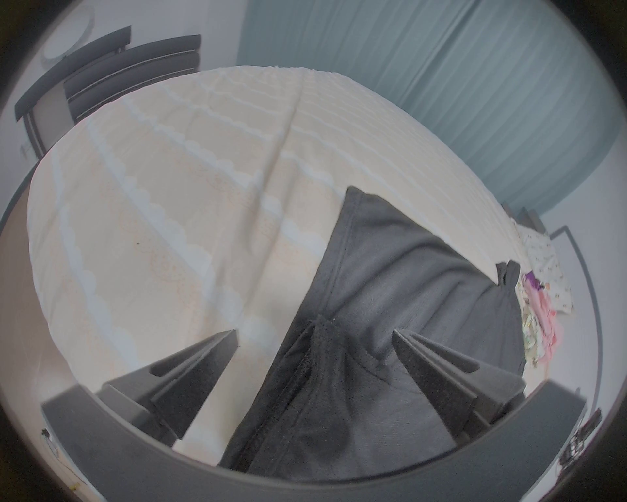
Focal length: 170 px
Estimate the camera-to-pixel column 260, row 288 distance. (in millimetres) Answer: roughly 109 millimeters
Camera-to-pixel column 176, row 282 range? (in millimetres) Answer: roughly 91 millimeters
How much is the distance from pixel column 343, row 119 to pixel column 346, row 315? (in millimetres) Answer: roughly 371 millimeters
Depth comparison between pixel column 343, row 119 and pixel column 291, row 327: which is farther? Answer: pixel column 343, row 119
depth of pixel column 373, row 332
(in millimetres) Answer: roughly 116 millimeters
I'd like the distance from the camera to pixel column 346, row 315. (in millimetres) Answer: roughly 117 millimeters
